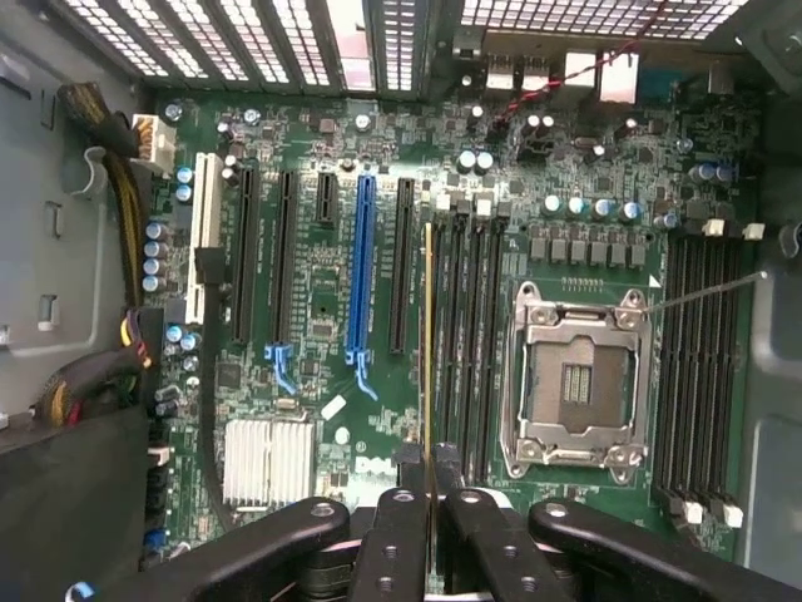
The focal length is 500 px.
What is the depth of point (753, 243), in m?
0.258
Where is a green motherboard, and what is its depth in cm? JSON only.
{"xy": [315, 315], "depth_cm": 25.9}
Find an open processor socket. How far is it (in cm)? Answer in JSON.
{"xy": [580, 375], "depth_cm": 25.6}
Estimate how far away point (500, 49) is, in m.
0.235
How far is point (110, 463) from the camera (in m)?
0.207
